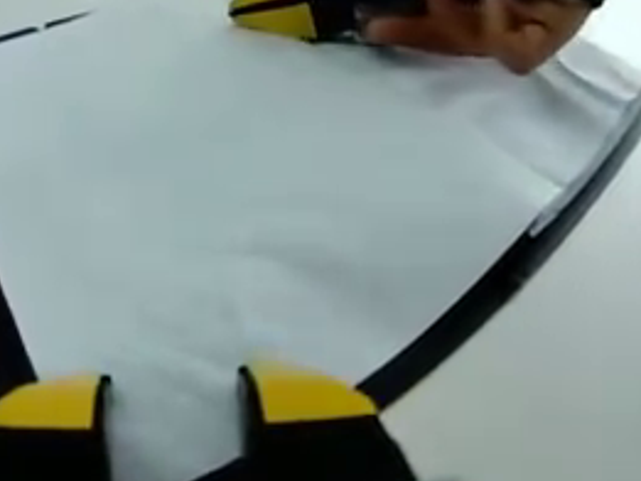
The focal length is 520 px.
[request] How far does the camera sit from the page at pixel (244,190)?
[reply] 18 cm
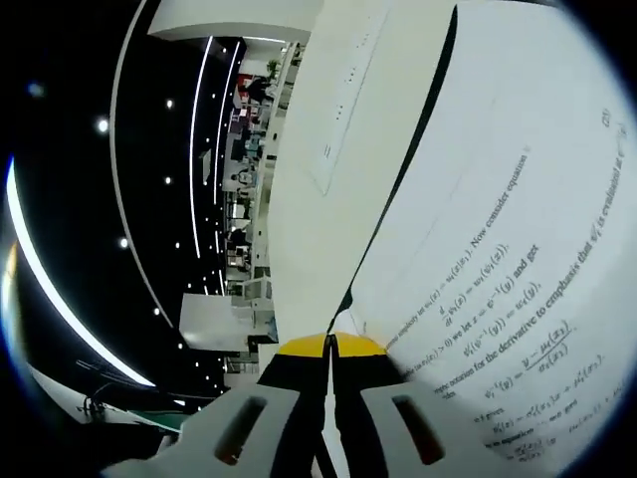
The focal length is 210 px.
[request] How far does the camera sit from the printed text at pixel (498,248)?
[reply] 5 cm
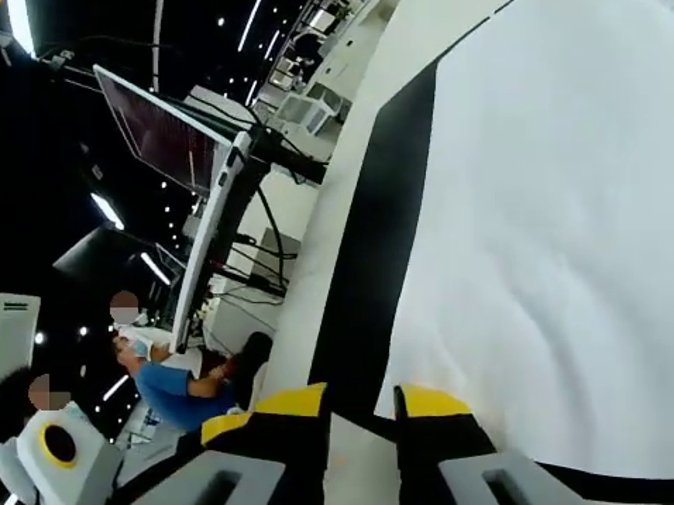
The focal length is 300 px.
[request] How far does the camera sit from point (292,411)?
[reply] 9 cm
